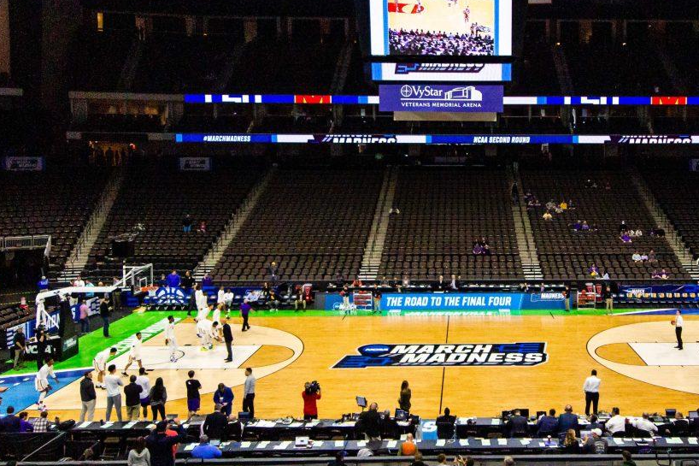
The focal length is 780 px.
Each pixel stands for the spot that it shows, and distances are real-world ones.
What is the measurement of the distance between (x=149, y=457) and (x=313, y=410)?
6.00 metres

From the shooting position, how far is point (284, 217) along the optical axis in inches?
1688

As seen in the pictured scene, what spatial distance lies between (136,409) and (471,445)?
902 cm

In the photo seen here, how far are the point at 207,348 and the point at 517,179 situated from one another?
80.9ft

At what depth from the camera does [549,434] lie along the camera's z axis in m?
15.8

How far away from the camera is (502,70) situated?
27176mm

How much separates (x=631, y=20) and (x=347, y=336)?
32.6 m

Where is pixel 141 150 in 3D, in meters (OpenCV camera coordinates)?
(-13.36, -5.35, 51.36)

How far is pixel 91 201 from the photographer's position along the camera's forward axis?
144 feet

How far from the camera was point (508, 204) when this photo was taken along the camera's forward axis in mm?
43135

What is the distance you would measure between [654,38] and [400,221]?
2205 centimetres

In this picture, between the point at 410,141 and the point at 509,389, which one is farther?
the point at 410,141

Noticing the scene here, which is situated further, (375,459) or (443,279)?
(443,279)

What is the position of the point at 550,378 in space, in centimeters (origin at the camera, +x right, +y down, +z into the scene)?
(589, 425, 2239)

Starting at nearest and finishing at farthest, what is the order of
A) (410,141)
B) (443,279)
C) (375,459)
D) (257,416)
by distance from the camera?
(375,459)
(257,416)
(443,279)
(410,141)

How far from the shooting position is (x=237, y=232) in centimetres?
4191

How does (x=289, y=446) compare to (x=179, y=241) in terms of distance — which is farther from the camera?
(x=179, y=241)

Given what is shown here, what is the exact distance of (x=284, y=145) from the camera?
5059 centimetres

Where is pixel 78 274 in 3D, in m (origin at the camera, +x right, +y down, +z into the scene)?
(-13.05, 2.02, 38.66)

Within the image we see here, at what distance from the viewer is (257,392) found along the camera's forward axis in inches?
870

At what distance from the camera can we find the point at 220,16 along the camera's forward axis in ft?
165

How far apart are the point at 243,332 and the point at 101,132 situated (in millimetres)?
20763

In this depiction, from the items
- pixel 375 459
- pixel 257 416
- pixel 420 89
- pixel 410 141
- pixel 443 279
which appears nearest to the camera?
pixel 375 459
